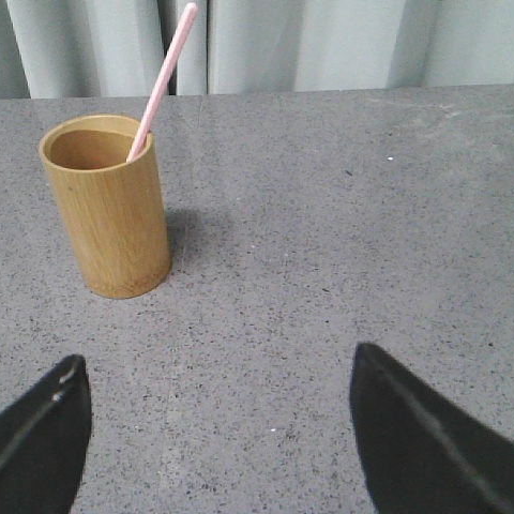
| approach-axis distance from the jaw tips to the tall tan bamboo cup at (108, 197) (inches) | 10 |
| the tall tan bamboo cup at (108, 197) left/right from fingers (inches; count right as positive) | -3 |
